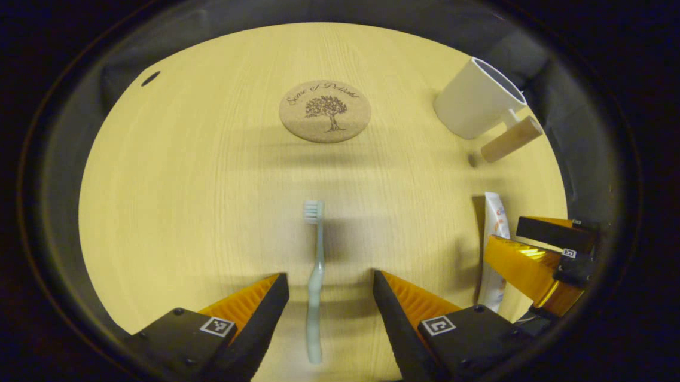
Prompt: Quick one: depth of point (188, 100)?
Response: 18 cm.

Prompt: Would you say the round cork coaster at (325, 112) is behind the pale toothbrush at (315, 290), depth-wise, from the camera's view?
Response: Yes.

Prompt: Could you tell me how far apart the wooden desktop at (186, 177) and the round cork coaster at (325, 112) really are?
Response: 17 cm.

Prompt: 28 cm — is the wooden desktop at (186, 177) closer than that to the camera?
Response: Yes.

